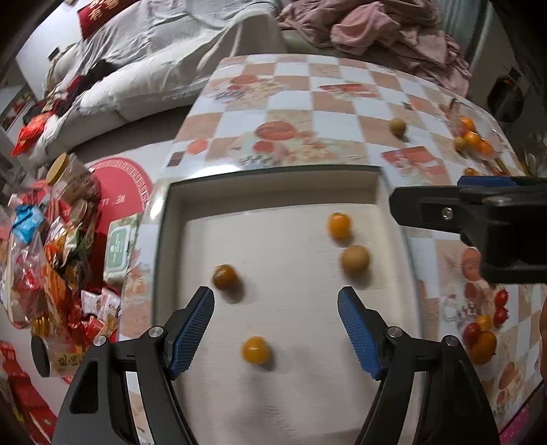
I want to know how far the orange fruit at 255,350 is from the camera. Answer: It's 134 mm away.
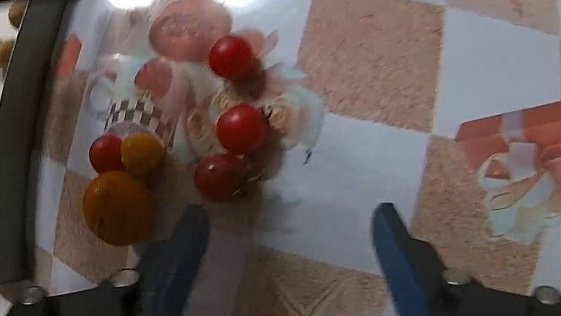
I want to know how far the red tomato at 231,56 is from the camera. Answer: It's 145 mm away.
